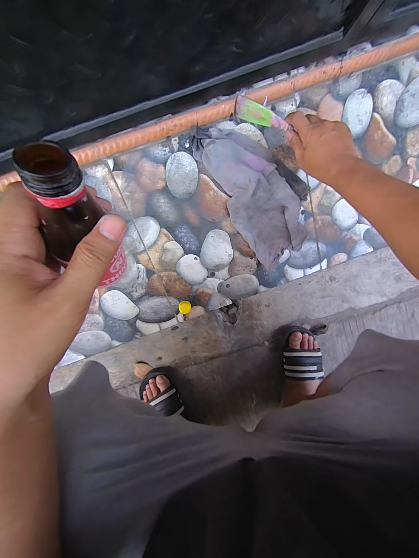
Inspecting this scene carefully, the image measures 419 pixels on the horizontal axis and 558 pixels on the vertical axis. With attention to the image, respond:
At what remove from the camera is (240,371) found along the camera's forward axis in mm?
601

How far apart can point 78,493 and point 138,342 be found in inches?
12.78

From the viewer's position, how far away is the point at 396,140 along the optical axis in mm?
472

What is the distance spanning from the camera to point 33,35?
0.688 ft

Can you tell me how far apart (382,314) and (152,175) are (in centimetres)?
72.7

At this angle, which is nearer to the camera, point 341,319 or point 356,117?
point 356,117

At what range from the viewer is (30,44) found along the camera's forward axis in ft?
0.711

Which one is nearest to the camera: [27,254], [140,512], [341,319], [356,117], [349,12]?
[27,254]

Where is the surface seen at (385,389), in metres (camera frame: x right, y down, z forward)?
(0.198, 0.125, 0.231)

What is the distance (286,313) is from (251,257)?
0.196 m

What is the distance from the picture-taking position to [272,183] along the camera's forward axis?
0.421 metres

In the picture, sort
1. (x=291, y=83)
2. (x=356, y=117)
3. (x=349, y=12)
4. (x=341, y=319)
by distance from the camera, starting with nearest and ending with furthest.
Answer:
(x=349, y=12) < (x=291, y=83) < (x=356, y=117) < (x=341, y=319)

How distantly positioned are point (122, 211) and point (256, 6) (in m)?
0.357

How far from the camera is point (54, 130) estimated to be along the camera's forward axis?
32.4 centimetres

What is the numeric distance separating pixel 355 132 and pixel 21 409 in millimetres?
689

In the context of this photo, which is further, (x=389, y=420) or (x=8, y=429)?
(x=389, y=420)

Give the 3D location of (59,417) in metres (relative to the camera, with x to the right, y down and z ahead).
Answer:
(-0.182, 0.169, 0.248)

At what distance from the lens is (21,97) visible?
10.34 inches

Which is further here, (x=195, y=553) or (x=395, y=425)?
(x=395, y=425)

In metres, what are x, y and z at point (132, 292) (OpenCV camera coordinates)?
(-0.184, 0.031, 0.487)

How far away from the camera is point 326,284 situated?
55.4 centimetres

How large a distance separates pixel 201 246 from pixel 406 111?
548 millimetres

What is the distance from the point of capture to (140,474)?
0.249m
